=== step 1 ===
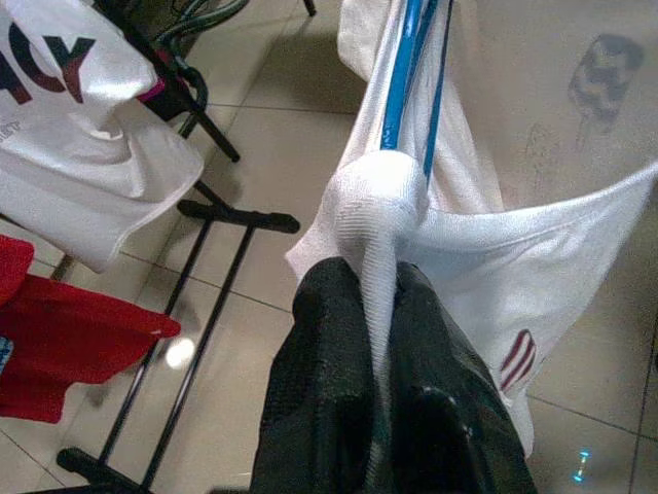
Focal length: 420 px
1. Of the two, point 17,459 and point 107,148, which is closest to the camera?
point 107,148
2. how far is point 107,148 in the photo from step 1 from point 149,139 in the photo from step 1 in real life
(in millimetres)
71 mm
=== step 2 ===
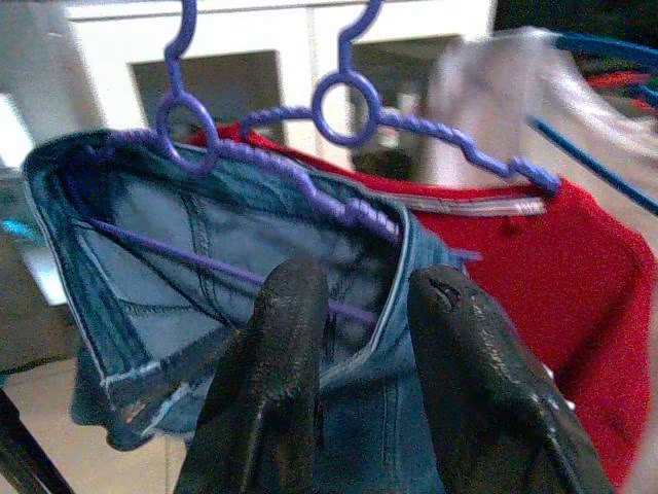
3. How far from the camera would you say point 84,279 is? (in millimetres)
238 mm
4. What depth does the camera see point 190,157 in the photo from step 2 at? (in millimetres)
241 mm
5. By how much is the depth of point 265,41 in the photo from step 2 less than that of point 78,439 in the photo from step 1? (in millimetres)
287 mm
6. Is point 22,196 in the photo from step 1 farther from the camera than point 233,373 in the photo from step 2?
yes
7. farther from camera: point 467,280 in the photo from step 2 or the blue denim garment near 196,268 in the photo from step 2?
the blue denim garment near 196,268 in the photo from step 2
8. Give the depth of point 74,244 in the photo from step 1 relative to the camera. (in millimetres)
765 mm
